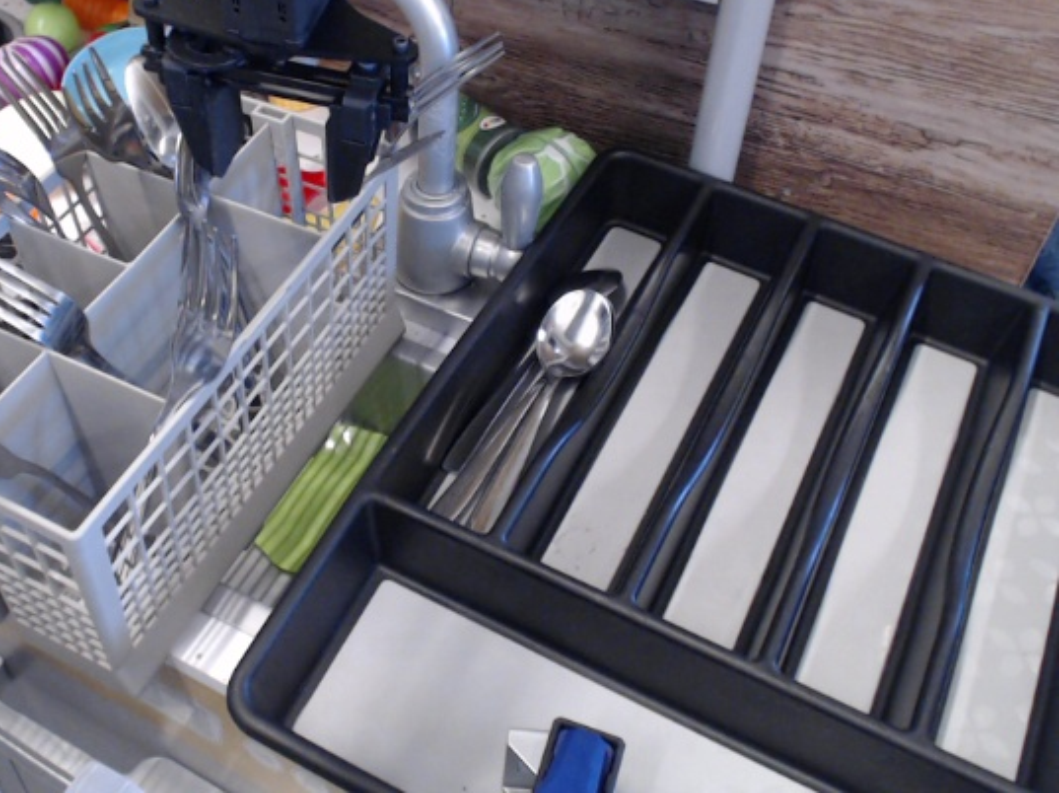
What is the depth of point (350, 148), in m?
0.424
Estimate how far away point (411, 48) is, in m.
0.404
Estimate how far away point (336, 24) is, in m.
0.412
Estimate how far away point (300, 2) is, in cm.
39.1
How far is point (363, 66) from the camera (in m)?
0.414
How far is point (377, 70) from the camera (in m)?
0.413
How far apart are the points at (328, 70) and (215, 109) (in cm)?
4.8
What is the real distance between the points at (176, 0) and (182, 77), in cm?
2.6
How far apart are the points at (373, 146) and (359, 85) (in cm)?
4.3
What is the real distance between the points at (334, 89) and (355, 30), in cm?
2.2
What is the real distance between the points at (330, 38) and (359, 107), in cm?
2.5
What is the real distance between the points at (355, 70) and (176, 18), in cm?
6.4
